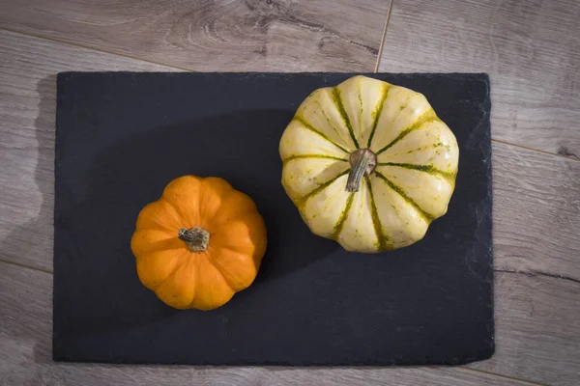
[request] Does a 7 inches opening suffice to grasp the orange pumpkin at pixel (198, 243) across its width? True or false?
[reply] true
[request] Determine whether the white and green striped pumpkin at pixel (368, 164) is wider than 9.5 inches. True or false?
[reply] false
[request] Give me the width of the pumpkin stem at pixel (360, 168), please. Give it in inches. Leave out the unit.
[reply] 0.5
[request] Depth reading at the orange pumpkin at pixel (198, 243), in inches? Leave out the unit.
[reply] 19.4
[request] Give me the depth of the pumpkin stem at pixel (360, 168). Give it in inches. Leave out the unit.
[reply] 18.0
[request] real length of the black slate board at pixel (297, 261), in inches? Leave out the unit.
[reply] 12.6
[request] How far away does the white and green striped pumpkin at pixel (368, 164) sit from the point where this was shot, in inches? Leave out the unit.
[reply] 18.7
